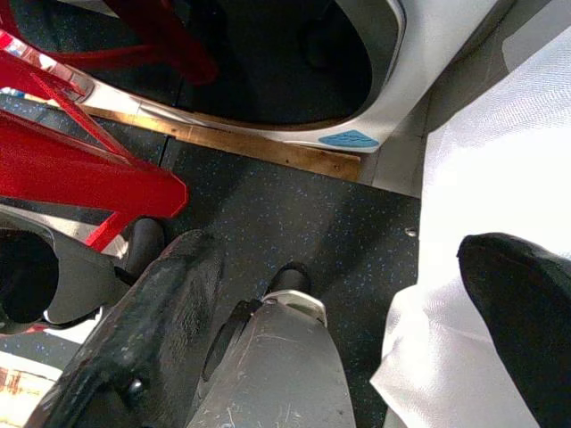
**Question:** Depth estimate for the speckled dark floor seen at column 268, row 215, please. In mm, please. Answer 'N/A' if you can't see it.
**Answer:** 642mm

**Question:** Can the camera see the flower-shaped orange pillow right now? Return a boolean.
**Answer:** False

